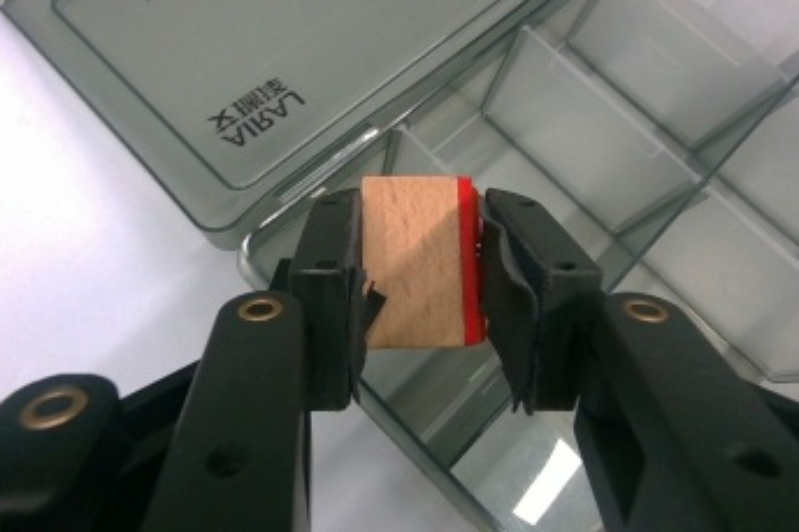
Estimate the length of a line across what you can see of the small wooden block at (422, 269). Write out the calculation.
Actual span ≈ 3.2 cm
Endpoints: (420, 178), (424, 348)
Span in the image = √((424 - 420)² + (348 - 178)²) = 170 px
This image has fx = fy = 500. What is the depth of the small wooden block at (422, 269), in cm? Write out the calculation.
Depth = focal length · actual span / span in the image = 500 · 3.2 / 170 = 9.4 cm
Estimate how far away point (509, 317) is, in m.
0.082
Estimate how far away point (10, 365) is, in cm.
13.2
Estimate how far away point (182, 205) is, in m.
0.128
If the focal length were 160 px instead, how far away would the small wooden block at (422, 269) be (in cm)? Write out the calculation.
Depth = focal length · actual span / span in the image = 160 · 3.2 / 170 = 3.0 cm
